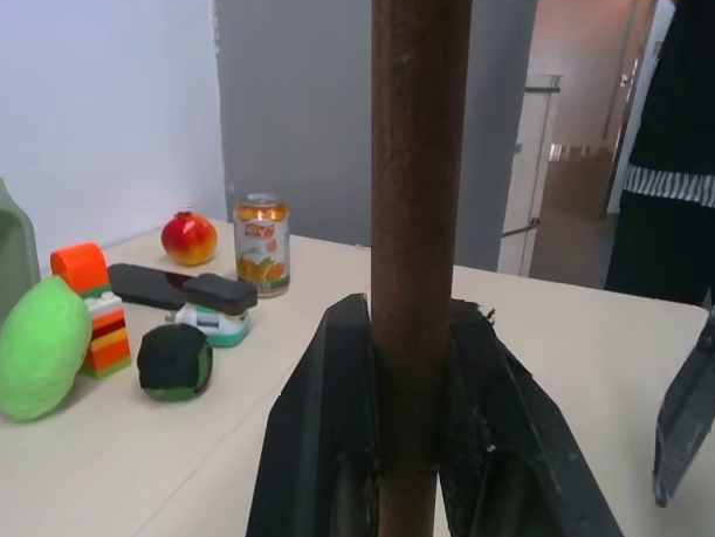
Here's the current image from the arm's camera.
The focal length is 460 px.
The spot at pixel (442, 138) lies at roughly 6.3 cm from the camera.
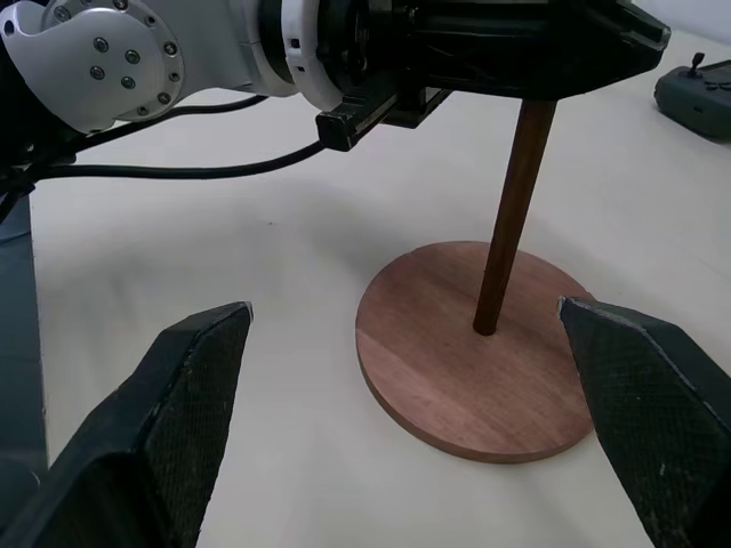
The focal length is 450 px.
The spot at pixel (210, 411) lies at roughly 7.6 cm from the camera.
